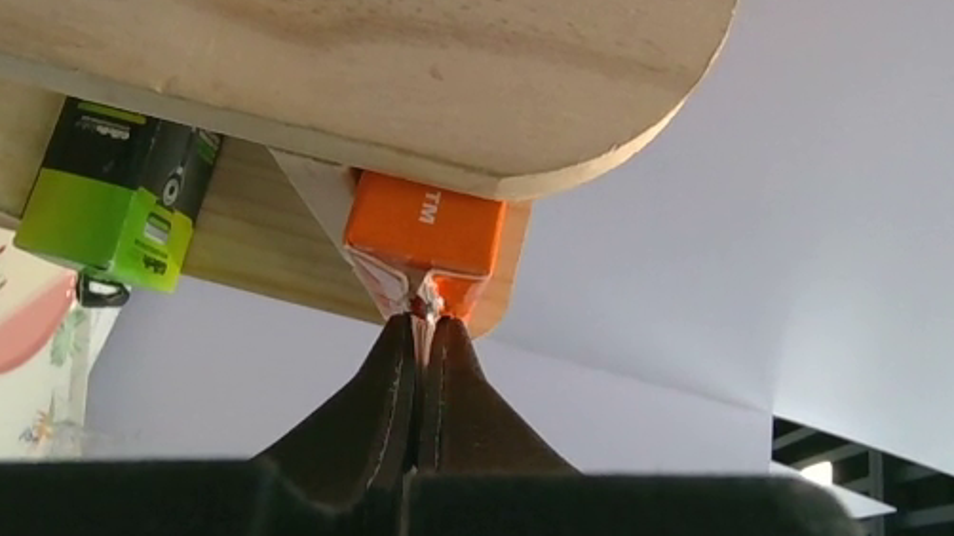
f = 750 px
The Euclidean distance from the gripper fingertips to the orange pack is 3 cm.
